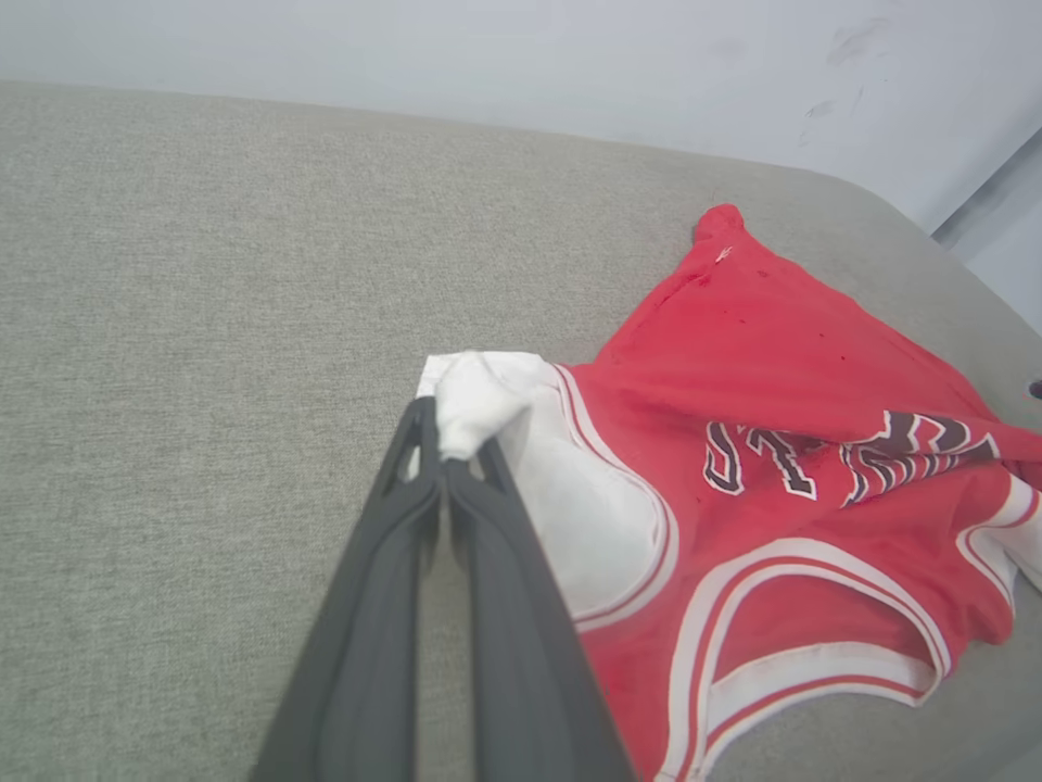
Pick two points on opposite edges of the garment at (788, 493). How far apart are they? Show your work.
Real span ≈ 23.9 cm
Opposite edges: (661, 284), (916, 704)
Apparent span = √((916 - 661)² + (704 - 284)²) = 491 px
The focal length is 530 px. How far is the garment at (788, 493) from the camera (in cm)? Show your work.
Depth = focal length × real span / apparent span = 530 × 23.9 / 491 = 25.8 cm
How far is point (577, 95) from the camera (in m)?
0.631
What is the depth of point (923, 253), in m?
0.508
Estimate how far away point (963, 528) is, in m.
0.263
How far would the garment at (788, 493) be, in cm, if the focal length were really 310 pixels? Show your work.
Depth = focal length × real span / apparent span = 310 × 23.9 / 491 = 15.1 cm
